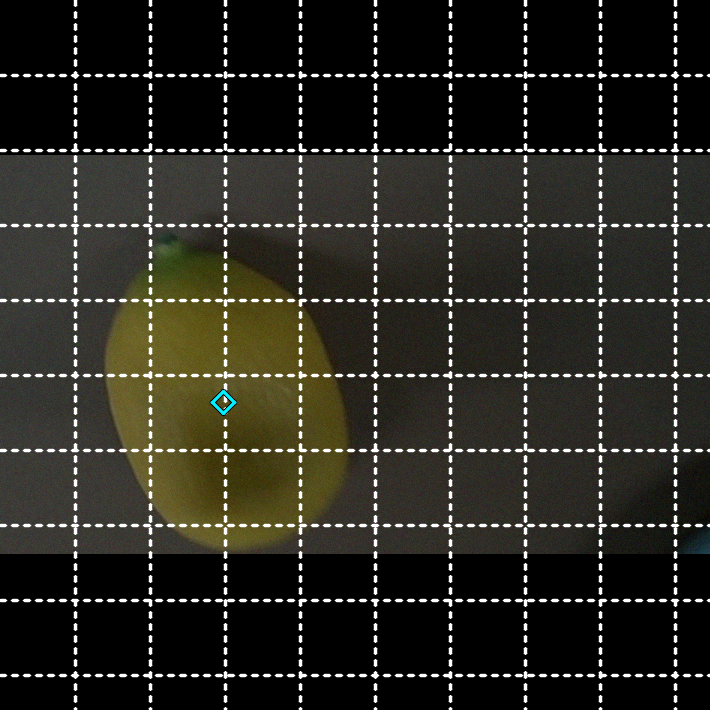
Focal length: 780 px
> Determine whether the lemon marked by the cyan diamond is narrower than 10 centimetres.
yes
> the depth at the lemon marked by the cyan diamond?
19.0 centimetres
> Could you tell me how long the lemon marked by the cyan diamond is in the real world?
9.0 centimetres
